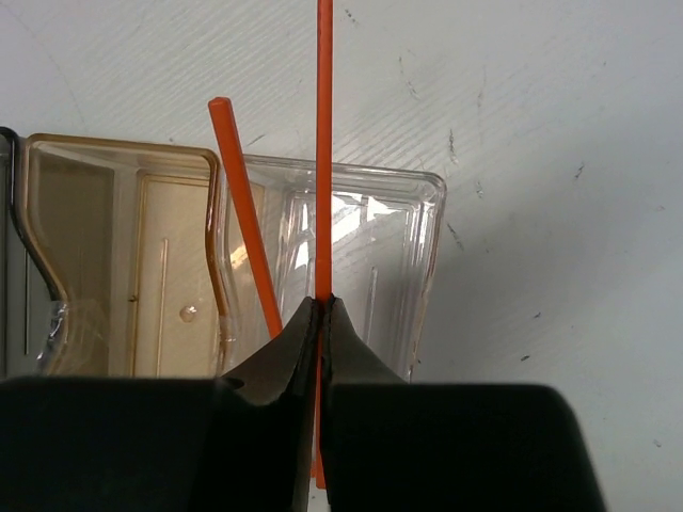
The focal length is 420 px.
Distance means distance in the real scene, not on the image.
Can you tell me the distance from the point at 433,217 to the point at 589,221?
0.072m

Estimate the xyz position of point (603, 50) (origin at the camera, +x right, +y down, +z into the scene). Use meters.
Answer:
(0.118, -0.096, 0.187)

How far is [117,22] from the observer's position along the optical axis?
21.7 centimetres

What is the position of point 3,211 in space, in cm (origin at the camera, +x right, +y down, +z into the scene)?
(-19.1, -2.9, 23.4)

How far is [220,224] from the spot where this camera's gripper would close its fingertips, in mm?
49

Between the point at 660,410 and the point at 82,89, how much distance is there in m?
0.335

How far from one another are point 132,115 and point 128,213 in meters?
0.052

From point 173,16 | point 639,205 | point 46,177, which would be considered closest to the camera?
point 46,177

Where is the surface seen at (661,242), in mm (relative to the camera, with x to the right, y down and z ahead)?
(147, -9, 190)

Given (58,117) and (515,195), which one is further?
(58,117)

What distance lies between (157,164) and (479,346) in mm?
189

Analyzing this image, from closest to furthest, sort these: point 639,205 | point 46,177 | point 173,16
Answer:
1. point 46,177
2. point 639,205
3. point 173,16

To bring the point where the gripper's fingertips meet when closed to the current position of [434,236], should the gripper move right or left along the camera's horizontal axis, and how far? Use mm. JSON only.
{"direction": "right", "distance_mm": 52}

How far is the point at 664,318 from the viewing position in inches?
7.59

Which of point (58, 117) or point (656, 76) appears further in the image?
point (58, 117)

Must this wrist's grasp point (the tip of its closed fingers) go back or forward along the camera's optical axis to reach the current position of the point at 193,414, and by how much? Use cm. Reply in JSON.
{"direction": "back", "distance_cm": 11.7}

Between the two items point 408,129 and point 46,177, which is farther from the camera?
point 408,129

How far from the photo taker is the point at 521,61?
19.2 cm

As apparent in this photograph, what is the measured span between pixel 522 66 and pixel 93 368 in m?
0.256

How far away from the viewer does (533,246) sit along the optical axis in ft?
0.650

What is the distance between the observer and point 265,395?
69 mm

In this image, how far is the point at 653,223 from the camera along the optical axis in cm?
19.0

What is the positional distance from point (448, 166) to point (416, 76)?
0.151ft

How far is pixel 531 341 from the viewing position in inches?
7.96

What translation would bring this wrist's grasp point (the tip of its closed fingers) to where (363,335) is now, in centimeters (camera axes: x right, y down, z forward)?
(1.7, 2.1, 6.4)

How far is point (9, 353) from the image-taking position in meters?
0.243

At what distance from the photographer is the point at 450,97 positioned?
0.648 ft
